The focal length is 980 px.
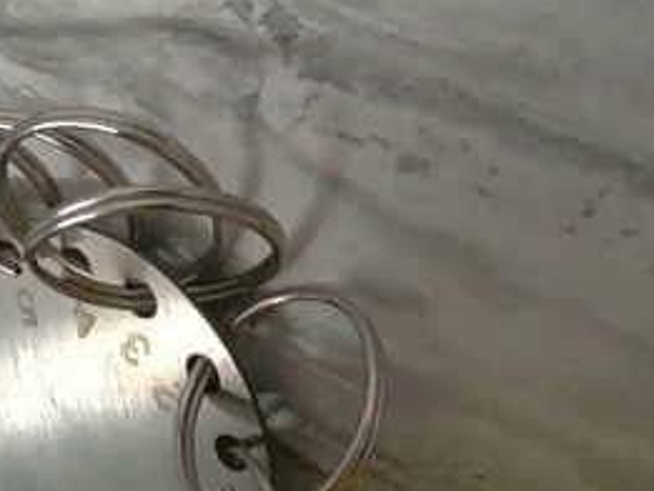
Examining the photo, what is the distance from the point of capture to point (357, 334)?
89 millimetres

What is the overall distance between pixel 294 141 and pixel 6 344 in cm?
4.9

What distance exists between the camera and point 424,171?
81mm

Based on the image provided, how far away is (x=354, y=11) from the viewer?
0.079 m

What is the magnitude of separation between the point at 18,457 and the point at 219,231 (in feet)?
0.156

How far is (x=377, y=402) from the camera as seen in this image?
0.089 metres

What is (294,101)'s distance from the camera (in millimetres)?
85

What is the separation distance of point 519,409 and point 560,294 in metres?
0.011

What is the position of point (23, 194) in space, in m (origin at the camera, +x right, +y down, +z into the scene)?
(-0.033, -0.006, 0.106)

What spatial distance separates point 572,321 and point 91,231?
0.160 ft

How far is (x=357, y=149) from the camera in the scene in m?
0.083

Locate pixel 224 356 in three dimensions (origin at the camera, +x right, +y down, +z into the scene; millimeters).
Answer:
(-10, 11, 96)

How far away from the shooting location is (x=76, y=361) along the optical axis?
0.108 metres

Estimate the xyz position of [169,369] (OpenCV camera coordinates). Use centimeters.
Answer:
(-1.6, 1.3, 10.0)

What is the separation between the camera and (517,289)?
8.0cm

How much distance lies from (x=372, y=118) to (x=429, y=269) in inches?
0.53

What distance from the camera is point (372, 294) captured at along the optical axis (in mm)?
87
